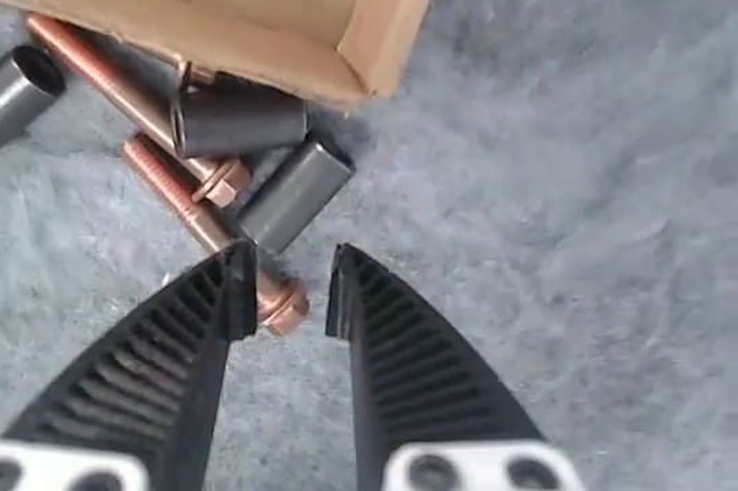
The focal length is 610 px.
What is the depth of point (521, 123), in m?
0.181
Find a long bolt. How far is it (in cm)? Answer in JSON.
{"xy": [112, 82], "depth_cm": 17.2}
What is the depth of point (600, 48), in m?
0.175
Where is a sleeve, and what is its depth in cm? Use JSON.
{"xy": [295, 194], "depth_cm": 17.2}
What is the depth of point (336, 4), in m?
0.170
